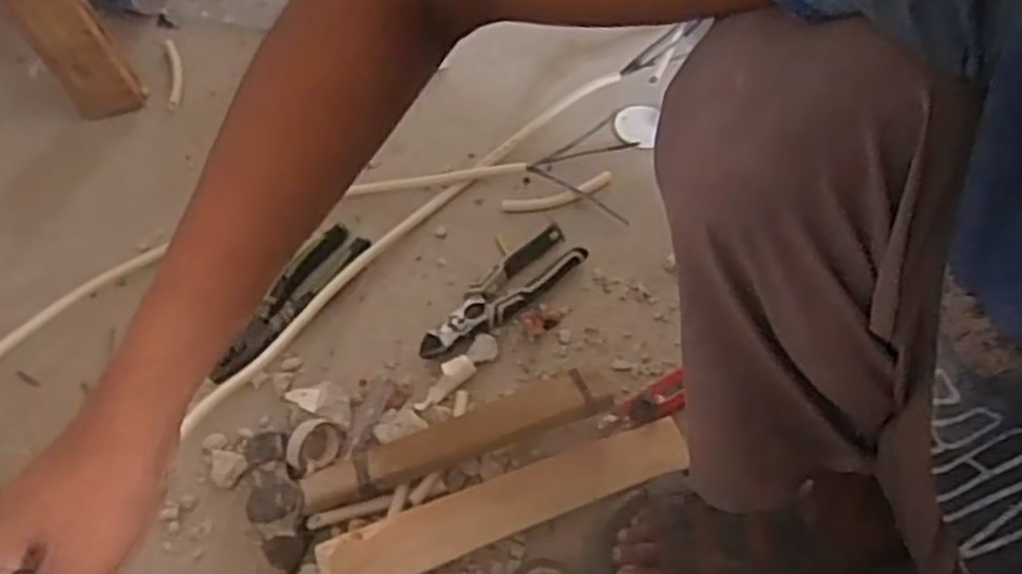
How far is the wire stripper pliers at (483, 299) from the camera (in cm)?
77.8
